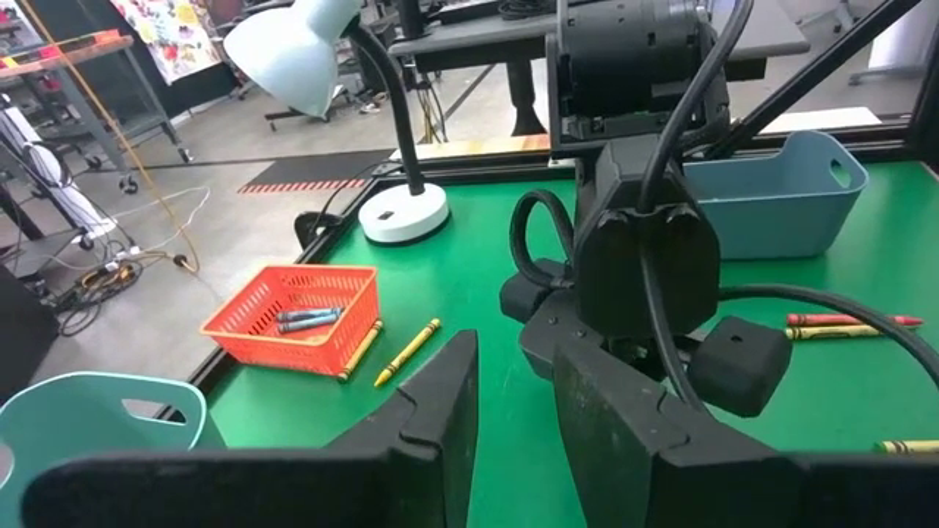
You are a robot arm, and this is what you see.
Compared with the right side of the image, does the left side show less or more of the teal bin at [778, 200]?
Less
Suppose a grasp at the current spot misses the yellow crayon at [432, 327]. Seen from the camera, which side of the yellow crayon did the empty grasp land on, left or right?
Right
